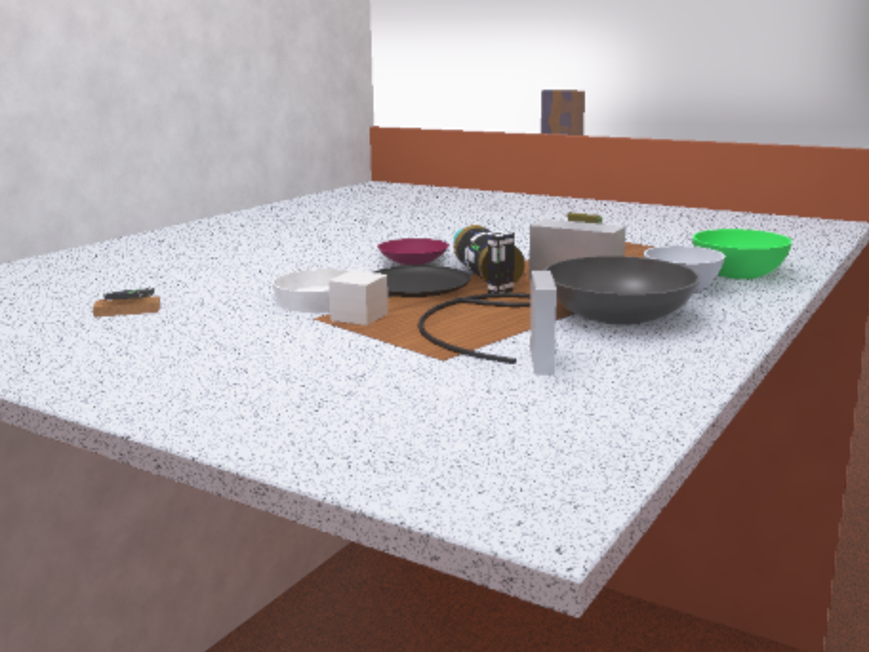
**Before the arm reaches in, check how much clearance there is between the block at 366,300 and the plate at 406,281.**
Approx. 0.058 m

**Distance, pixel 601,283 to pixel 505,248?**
Approx. 0.131 m

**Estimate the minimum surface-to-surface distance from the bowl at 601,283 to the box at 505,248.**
Approx. 0.072 m

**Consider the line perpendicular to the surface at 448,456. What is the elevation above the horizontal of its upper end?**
Approx. 90°

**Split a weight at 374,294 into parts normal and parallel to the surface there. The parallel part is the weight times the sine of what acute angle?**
Approx. 90°

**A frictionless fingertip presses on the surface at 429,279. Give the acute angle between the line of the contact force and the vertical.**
Approx. 3°

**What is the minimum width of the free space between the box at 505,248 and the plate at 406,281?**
Approx. 0.029 m

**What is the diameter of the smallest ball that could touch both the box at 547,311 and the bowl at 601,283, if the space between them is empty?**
Approx. 0.069 m

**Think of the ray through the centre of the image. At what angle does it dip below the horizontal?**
Approx. 18°

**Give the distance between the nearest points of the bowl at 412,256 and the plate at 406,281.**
Approx. 0.030 m

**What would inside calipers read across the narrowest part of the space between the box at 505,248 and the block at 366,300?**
Approx. 0.155 m

